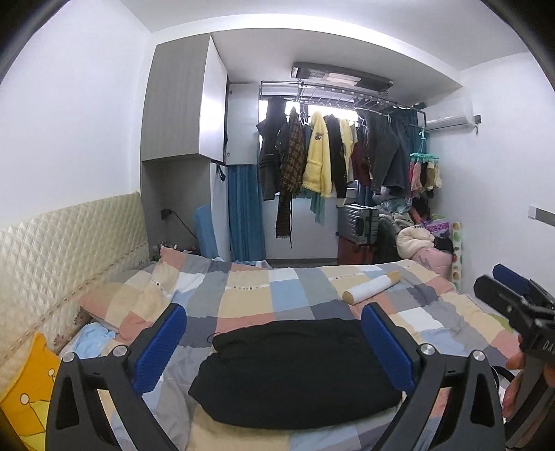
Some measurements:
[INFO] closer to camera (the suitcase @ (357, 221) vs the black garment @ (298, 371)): the black garment
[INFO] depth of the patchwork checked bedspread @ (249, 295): 1.03 m
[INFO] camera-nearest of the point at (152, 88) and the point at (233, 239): the point at (152, 88)
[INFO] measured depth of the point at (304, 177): 1.58 m
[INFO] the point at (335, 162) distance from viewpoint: 1.50 m
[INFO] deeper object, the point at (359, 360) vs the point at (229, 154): the point at (229, 154)
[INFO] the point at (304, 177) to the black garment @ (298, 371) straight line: 1.41 m
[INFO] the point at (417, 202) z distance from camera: 2.04 m
